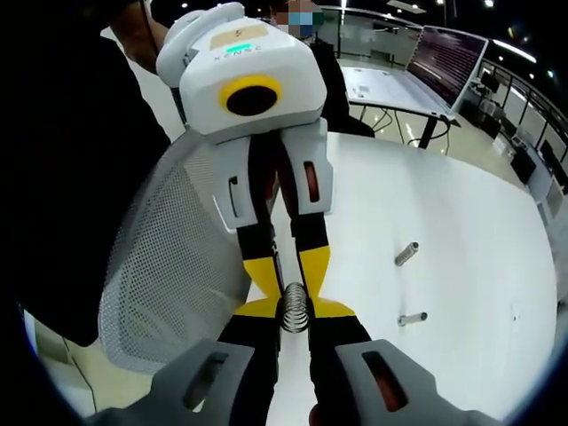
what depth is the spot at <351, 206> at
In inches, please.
~12.7 in

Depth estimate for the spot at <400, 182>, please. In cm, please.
~35.1 cm

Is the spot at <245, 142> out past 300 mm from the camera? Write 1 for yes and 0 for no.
0

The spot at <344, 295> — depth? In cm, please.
~23.7 cm

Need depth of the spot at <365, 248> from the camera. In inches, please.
~10.8 in

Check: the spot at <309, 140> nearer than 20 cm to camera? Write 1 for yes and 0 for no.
1

